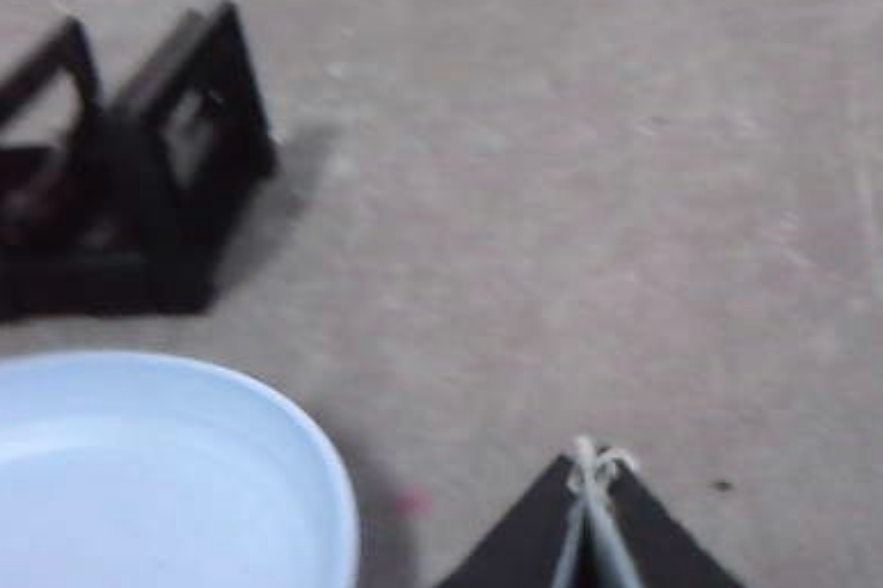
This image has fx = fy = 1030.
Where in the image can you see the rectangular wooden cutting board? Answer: rectangular wooden cutting board not found
Locate a blue plate and estimate the distance from the camera (centimeters). Answer: <76, 534>, 29.2 cm
